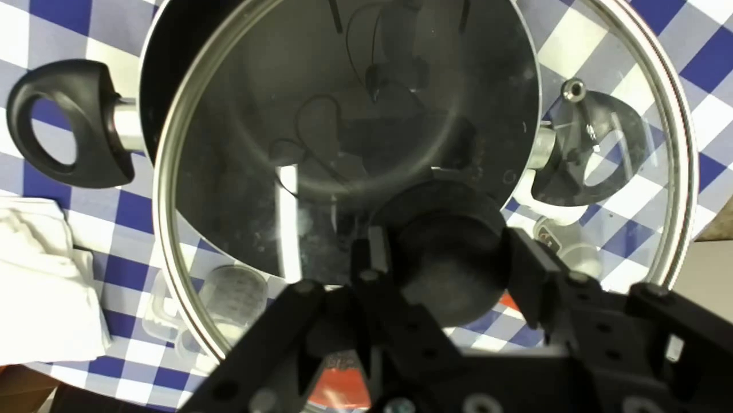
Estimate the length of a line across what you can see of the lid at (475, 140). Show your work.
Physical span ≈ 23.4 cm
Edge pixels: (156, 192), (686, 107)
Span in the image = sqrt((686 - 156)^2 + (192 - 107)^2) = 537 px
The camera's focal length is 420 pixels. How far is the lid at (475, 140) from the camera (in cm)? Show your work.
Distance = focal length * physical span / span in the image = 420 * 23.4 / 537 = 18.3 cm
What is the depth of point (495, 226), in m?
0.155
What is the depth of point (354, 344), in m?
0.121
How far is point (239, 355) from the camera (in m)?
0.093
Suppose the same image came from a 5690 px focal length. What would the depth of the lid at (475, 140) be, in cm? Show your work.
Distance = focal length * physical span / span in the image = 5690 * 23.4 / 537 = 247.9 cm
